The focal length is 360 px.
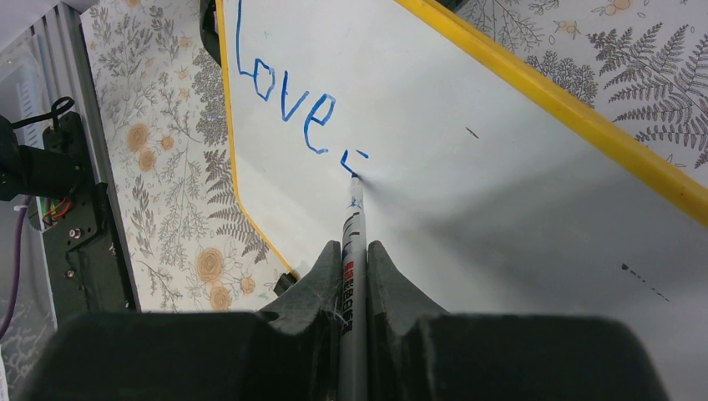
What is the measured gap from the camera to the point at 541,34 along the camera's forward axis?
1.083 feet

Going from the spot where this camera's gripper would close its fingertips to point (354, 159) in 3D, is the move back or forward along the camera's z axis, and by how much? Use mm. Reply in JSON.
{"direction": "forward", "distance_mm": 38}

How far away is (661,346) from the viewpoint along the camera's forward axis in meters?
0.11

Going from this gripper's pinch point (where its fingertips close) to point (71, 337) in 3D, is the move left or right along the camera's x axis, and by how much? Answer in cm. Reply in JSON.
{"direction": "left", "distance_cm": 2.5}

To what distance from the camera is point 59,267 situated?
489 mm

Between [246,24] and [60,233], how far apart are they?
18.79 inches

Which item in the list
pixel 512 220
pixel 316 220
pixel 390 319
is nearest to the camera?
pixel 390 319

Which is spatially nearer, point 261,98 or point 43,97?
point 261,98

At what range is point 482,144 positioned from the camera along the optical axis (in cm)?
12.6

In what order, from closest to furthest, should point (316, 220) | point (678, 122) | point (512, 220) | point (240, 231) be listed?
point (512, 220) < point (316, 220) < point (678, 122) < point (240, 231)

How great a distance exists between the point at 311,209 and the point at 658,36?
0.32m

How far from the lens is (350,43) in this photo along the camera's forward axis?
0.497 feet

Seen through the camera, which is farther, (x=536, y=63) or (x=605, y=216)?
(x=536, y=63)

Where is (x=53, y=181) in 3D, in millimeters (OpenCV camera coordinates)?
(-396, -30, 465)

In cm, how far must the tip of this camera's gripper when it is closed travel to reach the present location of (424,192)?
4.1

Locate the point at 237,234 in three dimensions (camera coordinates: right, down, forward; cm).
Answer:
(-13.6, 3.3, 40.8)

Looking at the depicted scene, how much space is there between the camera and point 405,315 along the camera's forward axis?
0.244 ft

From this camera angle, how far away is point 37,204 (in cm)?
52.8

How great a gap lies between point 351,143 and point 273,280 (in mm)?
247

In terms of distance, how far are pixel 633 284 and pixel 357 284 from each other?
8.3 centimetres

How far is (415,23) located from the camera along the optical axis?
12.4 centimetres

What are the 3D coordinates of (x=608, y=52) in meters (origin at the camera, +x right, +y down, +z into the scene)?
(0.218, -0.132, 0.310)

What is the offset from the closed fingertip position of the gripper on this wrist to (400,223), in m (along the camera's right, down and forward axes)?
(0.023, -0.009, 0.039)

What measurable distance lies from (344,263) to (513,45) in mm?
311

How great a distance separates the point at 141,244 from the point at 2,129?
7.64 inches

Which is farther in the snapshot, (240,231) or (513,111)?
(240,231)

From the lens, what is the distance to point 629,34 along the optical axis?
1.005ft
